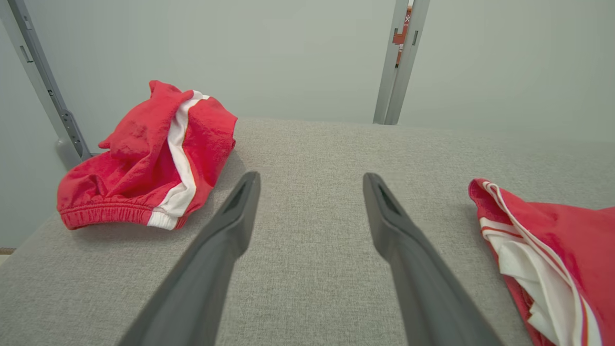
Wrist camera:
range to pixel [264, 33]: 64.0 centimeters
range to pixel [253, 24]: 62.9 centimeters
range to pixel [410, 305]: 6.6 centimeters
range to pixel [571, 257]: 18.8 centimeters
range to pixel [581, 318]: 15.1 centimeters
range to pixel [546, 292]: 17.1 centimeters
